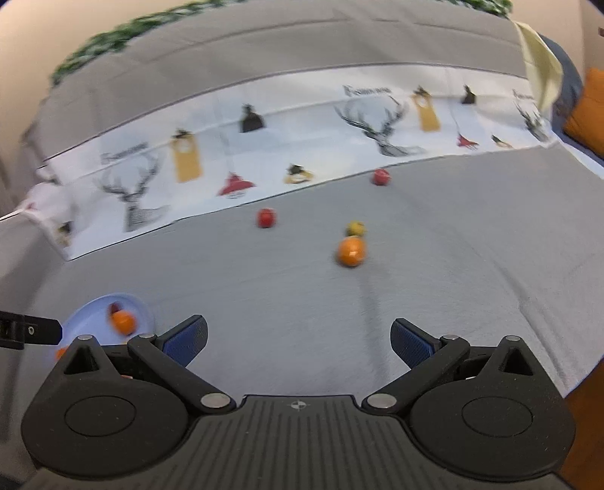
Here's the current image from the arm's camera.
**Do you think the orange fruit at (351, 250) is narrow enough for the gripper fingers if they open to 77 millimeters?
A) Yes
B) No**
A)

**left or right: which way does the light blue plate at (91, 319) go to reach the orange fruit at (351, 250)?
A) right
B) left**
A)

